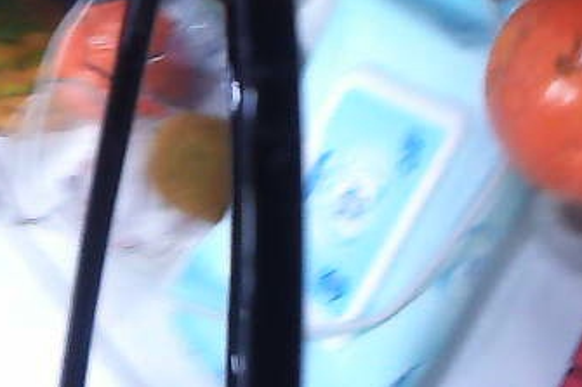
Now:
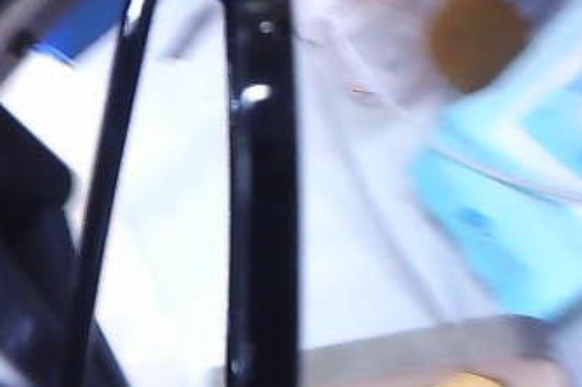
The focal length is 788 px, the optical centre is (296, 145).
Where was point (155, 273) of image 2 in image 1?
out of view
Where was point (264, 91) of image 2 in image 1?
moved
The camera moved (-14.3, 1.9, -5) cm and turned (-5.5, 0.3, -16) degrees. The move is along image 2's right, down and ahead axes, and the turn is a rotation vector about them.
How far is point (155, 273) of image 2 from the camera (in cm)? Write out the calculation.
Same point in image 1: out of view, so can't triangulate
Depth by eye ≈ 52.9 cm
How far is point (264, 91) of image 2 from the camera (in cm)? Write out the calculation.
Same point in image 1: it moved, so can't triangulate
Depth by eye ≈ 7.0 cm
